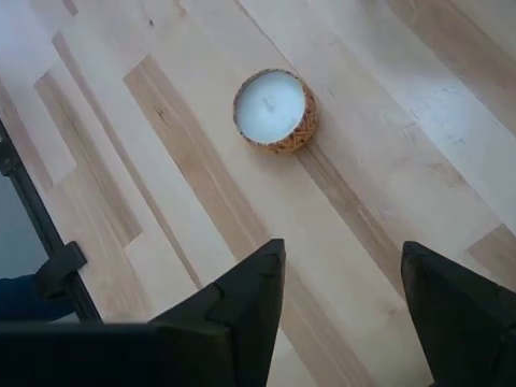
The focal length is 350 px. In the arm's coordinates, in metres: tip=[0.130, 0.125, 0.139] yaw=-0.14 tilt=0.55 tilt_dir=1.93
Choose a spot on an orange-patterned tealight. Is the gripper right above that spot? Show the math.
Orange-patterned tealight: pixel (275, 113)
Spot straight below the gripper: (386, 244)
Gap right in the picture ≈ -0.077 m
Gap up in the picture ≈ 0.098 m
Picture right, in the arm's axes = (cos(yaw), sin(yaw)) = (cos(-0.14), sin(-0.14)) = (0.990, -0.140)
Picture up, in the arm's axes = (-sin(yaw), cos(yaw)) = (0.140, 0.990)
Move = gap right × picture right + gap up × picture up = -0.077 × (0.990, -0.140) + 0.098 × (0.140, 0.990) = (-0.063, 0.108) m
New position = tip + move = (0.130, 0.125) + (-0.063, 0.108) = (0.067, 0.233) m
Length of the move = √((-0.063)² + 0.108²) = 0.125 m
Lined up (within 0.02 m)? 0.125 ≥ 0.02, so no
